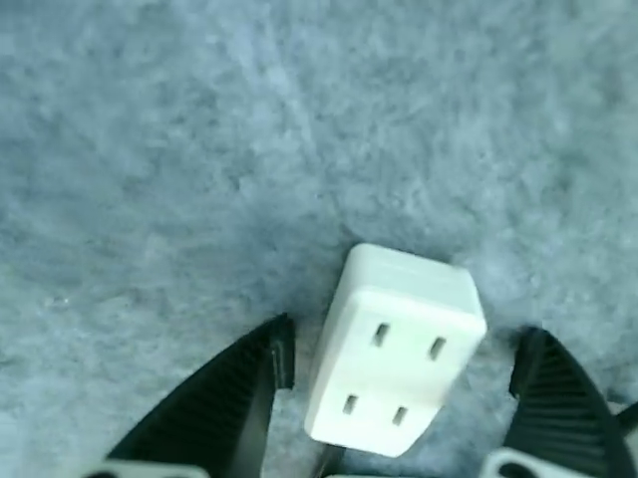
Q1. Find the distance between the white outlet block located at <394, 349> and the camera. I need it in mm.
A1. I'd say 97 millimetres.

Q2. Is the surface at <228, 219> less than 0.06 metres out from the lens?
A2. No.

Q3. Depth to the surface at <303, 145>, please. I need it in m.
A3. The depth is 0.099 metres.

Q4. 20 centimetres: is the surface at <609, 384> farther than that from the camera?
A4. No.

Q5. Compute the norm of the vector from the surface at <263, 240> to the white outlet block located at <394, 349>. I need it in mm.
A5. That's roughly 40 millimetres.

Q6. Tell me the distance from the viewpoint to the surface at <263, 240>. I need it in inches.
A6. 4.3 inches from the camera.

